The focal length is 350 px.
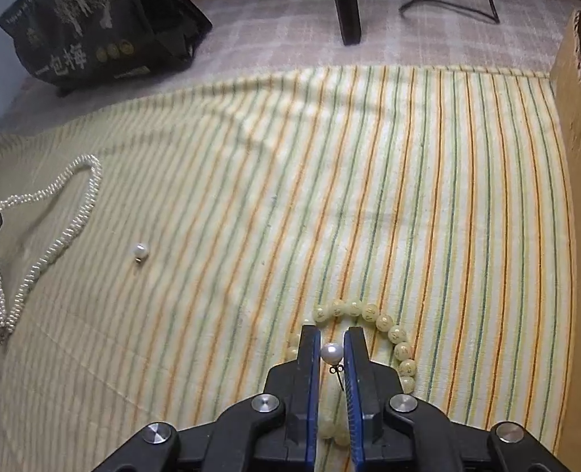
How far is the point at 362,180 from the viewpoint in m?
0.177

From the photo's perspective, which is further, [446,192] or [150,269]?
[150,269]

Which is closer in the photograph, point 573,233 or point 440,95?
point 573,233

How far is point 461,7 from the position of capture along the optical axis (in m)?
0.230

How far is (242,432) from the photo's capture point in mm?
65

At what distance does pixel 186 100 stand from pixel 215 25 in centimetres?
12.1

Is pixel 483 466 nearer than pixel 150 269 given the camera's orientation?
Yes

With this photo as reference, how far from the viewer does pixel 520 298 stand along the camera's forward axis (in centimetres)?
13.1

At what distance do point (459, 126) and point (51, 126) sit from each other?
39.5 cm

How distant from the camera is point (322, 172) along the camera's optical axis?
18.7 cm

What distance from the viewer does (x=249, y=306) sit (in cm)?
16.5

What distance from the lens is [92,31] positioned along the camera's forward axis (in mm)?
245

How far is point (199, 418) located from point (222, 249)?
0.088 metres

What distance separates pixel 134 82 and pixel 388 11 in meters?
0.241

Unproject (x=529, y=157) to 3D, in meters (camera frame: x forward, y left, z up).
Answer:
(0.156, -0.130, 0.044)

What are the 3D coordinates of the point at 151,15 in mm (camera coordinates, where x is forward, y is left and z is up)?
(230, 120, 180)

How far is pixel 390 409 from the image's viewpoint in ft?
0.233

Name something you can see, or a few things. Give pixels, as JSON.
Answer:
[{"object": "white pearl earring", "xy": [332, 352]}, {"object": "yellow bead bracelet", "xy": [391, 332]}]
